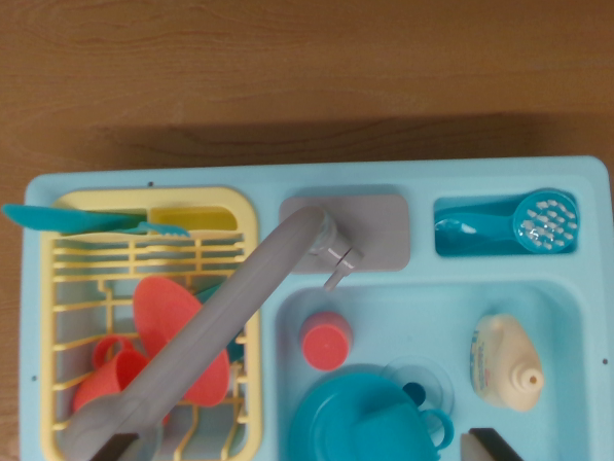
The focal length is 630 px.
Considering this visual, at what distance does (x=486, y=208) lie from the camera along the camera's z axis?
0.432 metres

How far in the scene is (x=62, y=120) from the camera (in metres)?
0.528

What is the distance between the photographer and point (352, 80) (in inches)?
20.32

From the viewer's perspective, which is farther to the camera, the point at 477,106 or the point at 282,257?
the point at 477,106

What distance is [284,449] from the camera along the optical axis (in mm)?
434

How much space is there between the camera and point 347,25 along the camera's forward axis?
52.1cm

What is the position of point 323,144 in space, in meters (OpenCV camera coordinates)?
(0.013, -0.070, 0.512)

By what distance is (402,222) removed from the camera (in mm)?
394

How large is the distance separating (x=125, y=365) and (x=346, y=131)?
24.7 centimetres

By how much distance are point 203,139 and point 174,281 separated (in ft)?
0.431

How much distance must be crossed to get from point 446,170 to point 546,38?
18.6cm

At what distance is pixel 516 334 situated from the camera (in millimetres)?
397

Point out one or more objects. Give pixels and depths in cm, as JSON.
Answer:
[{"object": "sink", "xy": [561, 307], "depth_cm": 43.6}]

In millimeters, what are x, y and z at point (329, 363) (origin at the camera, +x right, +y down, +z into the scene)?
(15, 88, 413)

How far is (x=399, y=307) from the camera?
1.536 feet

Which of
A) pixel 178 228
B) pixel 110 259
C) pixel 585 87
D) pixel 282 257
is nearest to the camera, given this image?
pixel 282 257

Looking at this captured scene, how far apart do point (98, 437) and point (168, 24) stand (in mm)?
407

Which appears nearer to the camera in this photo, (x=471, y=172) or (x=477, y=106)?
(x=471, y=172)
